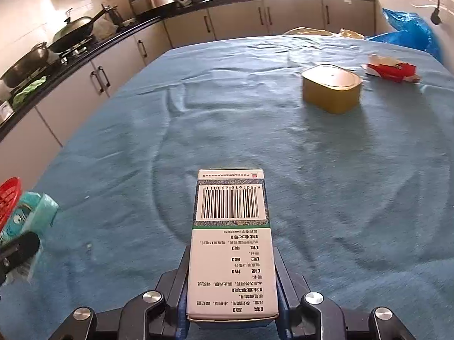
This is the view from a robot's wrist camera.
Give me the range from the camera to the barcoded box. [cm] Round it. 9
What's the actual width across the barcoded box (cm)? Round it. 3
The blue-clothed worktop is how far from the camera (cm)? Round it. 18
